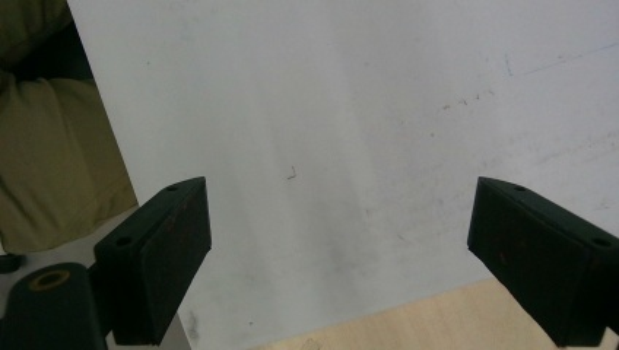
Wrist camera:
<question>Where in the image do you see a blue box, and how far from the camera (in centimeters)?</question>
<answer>Not in frame</answer>
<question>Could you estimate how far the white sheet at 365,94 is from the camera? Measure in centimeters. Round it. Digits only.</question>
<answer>20</answer>
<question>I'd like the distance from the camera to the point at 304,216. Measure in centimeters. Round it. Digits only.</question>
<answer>21</answer>
